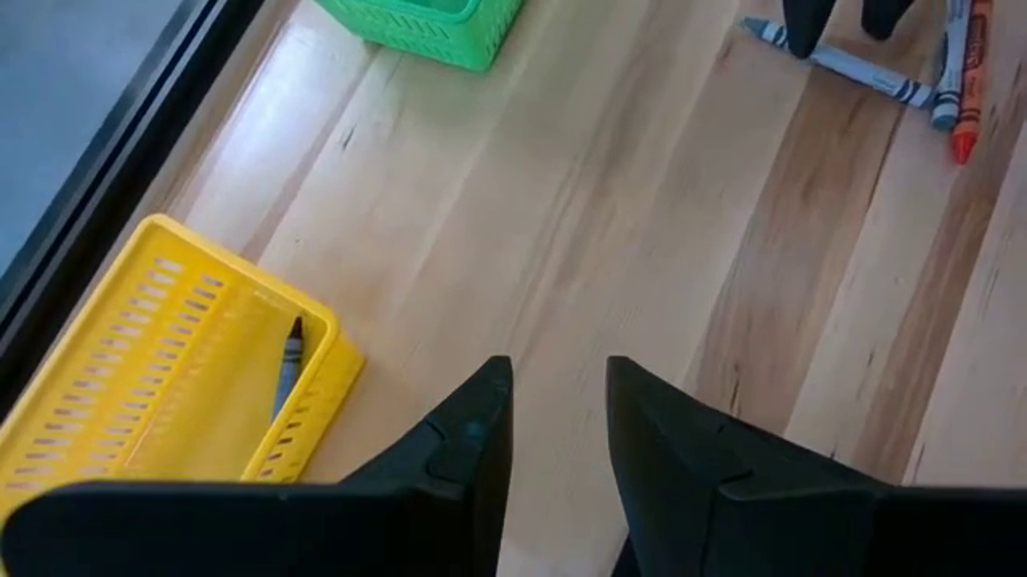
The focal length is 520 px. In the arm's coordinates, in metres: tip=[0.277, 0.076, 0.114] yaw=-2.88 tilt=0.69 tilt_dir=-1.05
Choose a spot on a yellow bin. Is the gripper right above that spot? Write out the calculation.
Yellow bin: at (161, 377)
Going straight down, the gripper lands at: (599, 423)
Gap right in the image ≈ -0.214 m
Gap up in the image ≈ 0.023 m
Image right, in the arm's axes = (cos(yaw), sin(yaw)) = (cos(-2.88), sin(-2.88)) = (-0.966, -0.259)
Image up, in the arm's axes = (-sin(yaw), cos(yaw)) = (0.259, -0.966)
Move = gap right × image right + gap up × image up = -0.214 × (-0.966, -0.259) + 0.023 × (0.259, -0.966) = (0.213, 0.033) m
Target = tip + move = (0.277, 0.076) + (0.213, 0.033) = (0.490, 0.109) m
Length of the move = √(0.213² + 0.033²) = 0.216 m
Lined up (within 0.02 m)? 0.216 ≥ 0.02, so no
